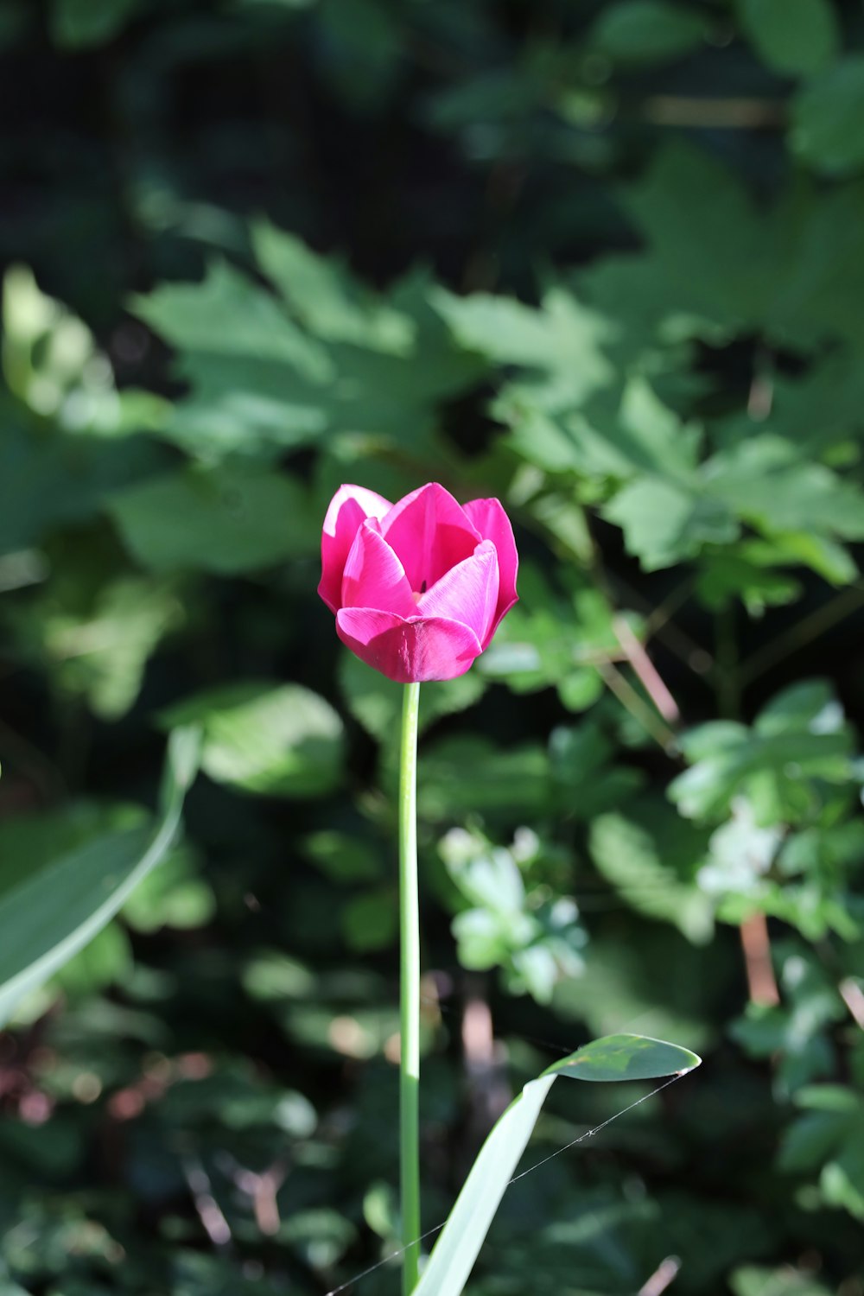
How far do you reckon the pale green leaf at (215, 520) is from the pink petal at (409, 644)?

321 millimeters

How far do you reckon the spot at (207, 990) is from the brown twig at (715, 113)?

541 millimeters

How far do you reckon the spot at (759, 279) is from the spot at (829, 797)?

255 millimeters

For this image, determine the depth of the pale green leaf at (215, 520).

787 millimeters

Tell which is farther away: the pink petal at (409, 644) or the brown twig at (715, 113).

the brown twig

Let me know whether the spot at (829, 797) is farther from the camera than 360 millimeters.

yep

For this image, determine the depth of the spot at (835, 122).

751 millimeters

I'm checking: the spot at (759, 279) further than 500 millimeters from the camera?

yep

